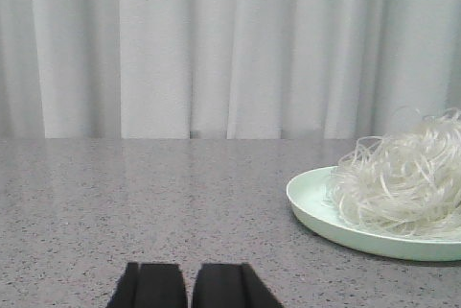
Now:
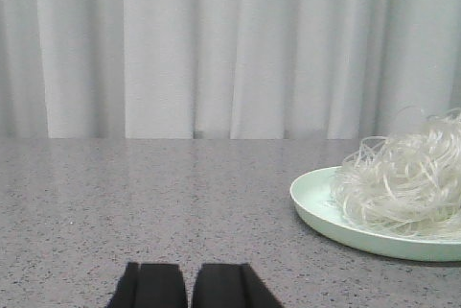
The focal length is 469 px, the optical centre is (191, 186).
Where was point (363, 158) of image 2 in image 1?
[359, 158]
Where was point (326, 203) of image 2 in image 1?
[322, 203]
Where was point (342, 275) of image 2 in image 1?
[338, 275]
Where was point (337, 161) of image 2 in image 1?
[334, 161]
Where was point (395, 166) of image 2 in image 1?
[391, 166]
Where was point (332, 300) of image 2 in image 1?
[327, 300]
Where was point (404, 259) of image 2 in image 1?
[400, 259]
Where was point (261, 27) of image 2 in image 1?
[257, 27]
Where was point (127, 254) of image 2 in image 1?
[123, 255]
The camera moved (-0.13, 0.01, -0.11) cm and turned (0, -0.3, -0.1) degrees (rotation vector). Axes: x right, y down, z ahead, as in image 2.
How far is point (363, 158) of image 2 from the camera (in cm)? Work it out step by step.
In image 1: (359, 158)
Lens distortion: small
Corrected for the turn = (359, 158) rotated by (0, 0.3, 0.1) degrees = (362, 158)
Parallax in x = 362 - 363 = -1 px, too small to triangulate
Estimated depth: about 41.8 cm
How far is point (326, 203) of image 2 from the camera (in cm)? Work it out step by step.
In image 1: (322, 203)
Lens distortion: small
Corrected for the turn = (322, 203) rotated by (0, 0.3, 0.1) degrees = (325, 203)
Parallax in x = 325 - 326 = -1 px, too small to triangulate
Estimated depth: about 44.4 cm
